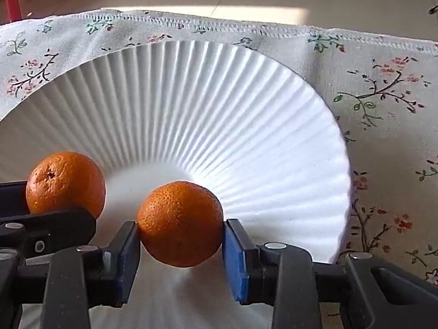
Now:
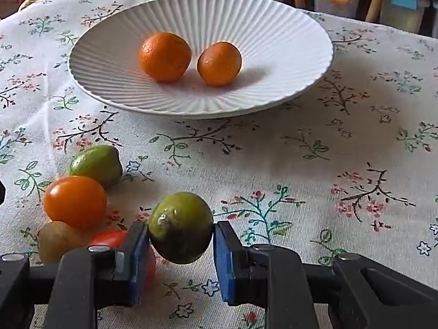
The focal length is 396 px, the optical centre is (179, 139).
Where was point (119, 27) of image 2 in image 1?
[27, 128]
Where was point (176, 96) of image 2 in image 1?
hidden
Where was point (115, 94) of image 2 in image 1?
out of view
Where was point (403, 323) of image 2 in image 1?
on the gripper
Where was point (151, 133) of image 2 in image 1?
out of view
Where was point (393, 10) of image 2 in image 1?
out of view
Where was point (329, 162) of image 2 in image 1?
out of view
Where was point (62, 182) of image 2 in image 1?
out of view
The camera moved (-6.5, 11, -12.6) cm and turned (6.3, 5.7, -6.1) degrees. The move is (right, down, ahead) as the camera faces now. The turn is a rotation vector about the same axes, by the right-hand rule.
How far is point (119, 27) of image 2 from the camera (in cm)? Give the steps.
Match in image 1: (27, 128)
Lens distortion: too large to triangulate
Estimated depth ≈ 35.3 cm
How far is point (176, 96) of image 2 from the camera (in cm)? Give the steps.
Match in image 1: hidden, so can't triangulate
Estimated depth ≈ 30.1 cm
